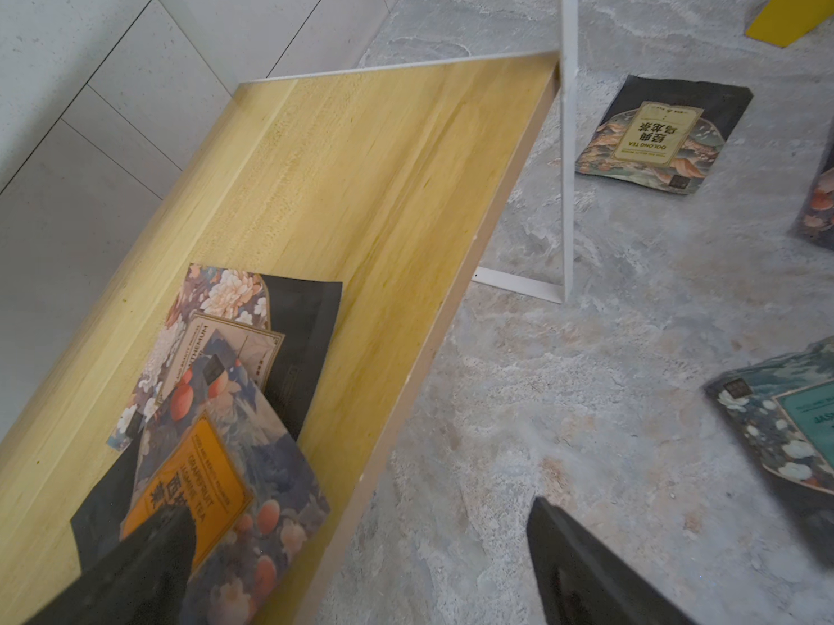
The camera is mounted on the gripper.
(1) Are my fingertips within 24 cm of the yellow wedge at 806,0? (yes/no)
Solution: No.
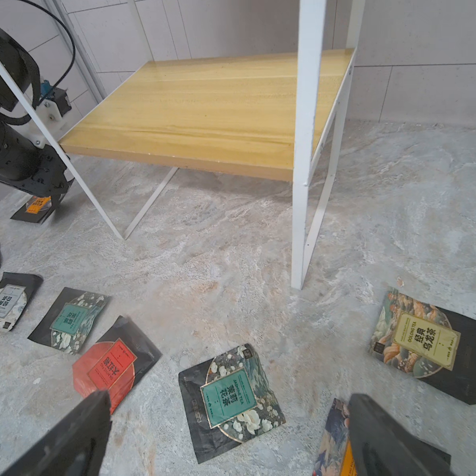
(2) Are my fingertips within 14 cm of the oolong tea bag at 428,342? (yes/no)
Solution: No.
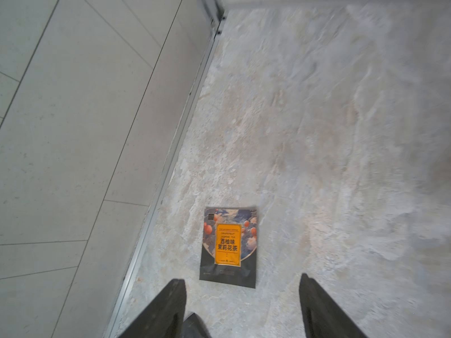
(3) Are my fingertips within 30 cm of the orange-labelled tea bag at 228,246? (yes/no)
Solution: Yes.
